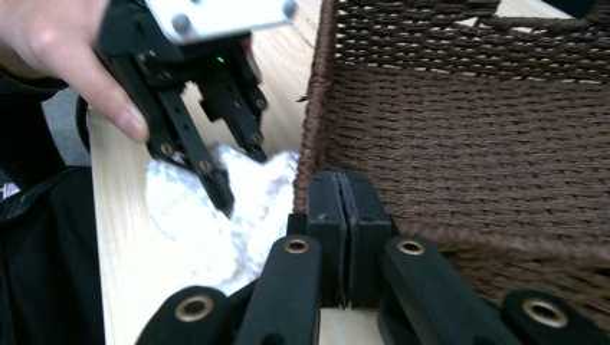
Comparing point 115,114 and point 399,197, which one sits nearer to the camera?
point 115,114

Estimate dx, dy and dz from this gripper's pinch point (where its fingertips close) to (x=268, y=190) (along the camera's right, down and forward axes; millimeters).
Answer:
(-30, 4, 66)

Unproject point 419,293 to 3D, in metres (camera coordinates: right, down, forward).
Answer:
(0.021, 0.022, 0.057)

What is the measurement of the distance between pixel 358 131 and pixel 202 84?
0.496ft

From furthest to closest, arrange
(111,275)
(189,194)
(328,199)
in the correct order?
(111,275)
(189,194)
(328,199)

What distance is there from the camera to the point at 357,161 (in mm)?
270

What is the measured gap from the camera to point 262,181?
0.181 metres

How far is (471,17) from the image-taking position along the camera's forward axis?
27.5 cm

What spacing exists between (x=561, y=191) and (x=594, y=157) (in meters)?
0.055

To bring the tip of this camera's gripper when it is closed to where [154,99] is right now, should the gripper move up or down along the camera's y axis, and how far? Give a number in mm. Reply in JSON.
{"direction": "up", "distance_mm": 46}

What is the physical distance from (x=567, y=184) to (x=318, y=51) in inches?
9.16

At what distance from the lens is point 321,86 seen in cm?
18.6

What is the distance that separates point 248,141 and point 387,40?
18.9 centimetres

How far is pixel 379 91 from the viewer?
1.033 feet

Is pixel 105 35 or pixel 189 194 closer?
pixel 105 35

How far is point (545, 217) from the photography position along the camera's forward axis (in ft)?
0.787

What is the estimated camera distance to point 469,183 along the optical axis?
10.24 inches

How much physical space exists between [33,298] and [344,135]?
30.1 cm

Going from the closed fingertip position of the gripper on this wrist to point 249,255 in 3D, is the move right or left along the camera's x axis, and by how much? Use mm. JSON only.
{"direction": "left", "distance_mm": 40}

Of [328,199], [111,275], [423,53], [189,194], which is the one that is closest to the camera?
[328,199]

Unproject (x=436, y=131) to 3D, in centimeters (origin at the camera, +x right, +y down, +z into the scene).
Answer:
(12.3, -3.8, 29.0)

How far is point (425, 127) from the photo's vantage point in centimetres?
29.3

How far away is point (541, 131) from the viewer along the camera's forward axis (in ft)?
0.939

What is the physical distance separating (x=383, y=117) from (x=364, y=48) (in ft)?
0.246

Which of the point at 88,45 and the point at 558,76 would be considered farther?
the point at 558,76

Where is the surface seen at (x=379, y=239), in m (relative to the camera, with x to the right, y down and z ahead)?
(0.018, 0.016, 0.076)

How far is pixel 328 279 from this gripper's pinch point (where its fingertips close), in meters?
0.040
